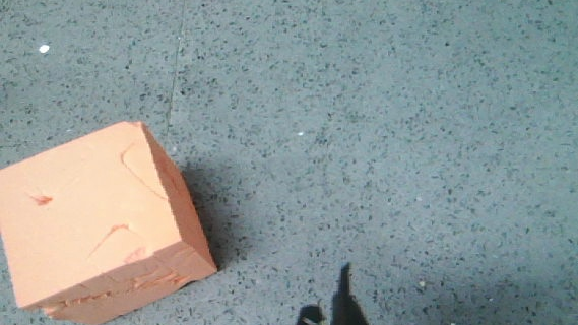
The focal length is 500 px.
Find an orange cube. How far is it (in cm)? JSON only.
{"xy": [97, 221], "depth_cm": 19.5}
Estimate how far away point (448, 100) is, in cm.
27.6
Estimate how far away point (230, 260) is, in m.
0.249
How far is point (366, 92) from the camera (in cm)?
28.0
